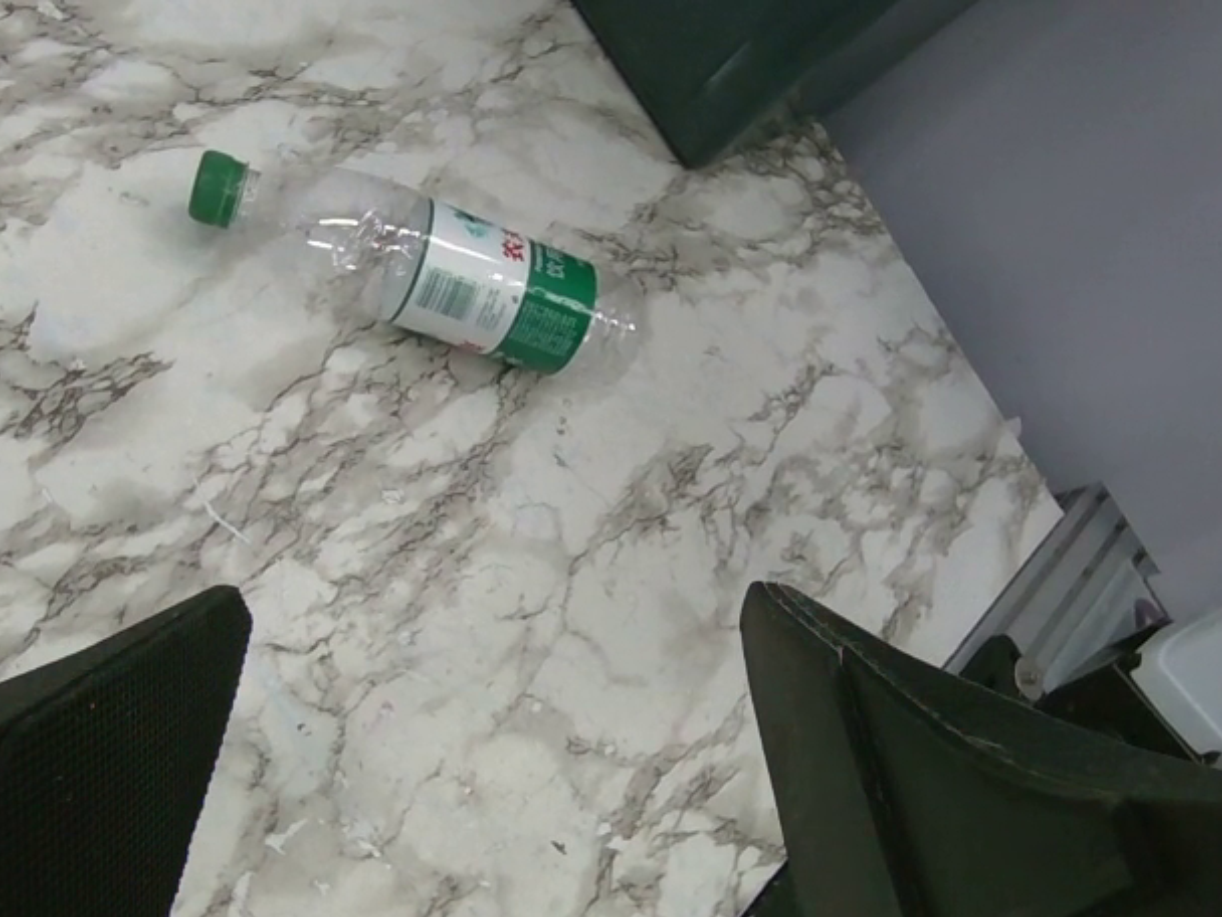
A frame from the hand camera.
1. Is the bottle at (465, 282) too wide to fit between the fingers when they open to 4cm?
Yep
2. The bottle is fixed in place; which horizontal direction should the green cap at (216, 192) be shifted to reach it?
Right
